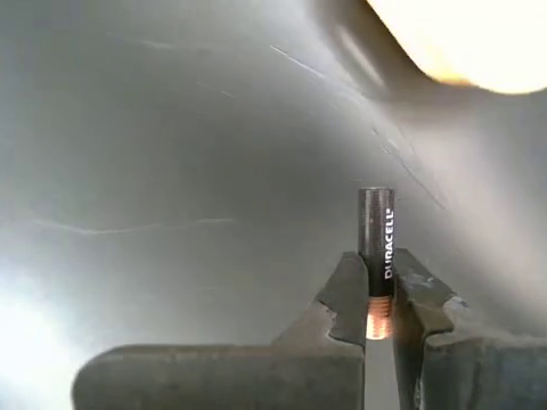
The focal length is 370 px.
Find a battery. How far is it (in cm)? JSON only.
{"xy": [376, 261], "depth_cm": 9.6}
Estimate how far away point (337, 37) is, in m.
0.177
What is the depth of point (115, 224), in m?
0.194
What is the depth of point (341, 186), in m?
0.197
